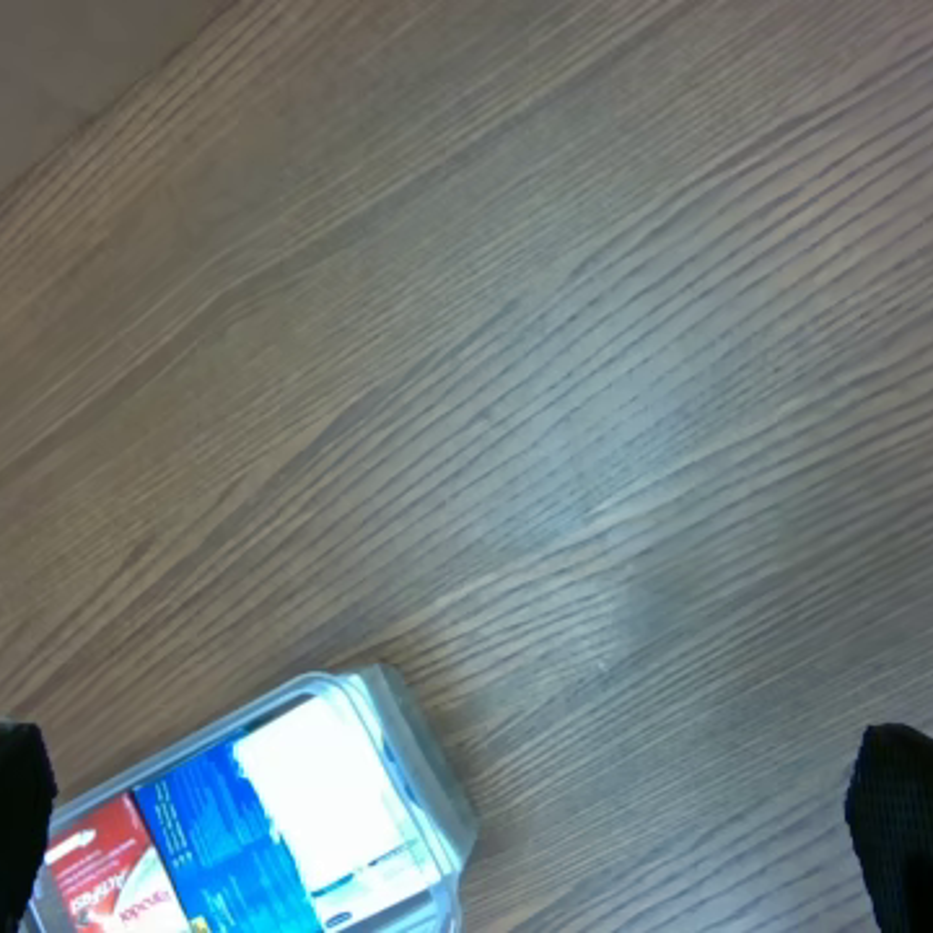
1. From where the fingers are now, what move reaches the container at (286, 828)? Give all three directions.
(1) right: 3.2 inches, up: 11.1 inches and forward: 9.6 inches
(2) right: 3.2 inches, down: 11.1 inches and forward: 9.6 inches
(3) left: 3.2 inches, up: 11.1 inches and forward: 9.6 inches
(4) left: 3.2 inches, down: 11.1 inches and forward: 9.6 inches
4
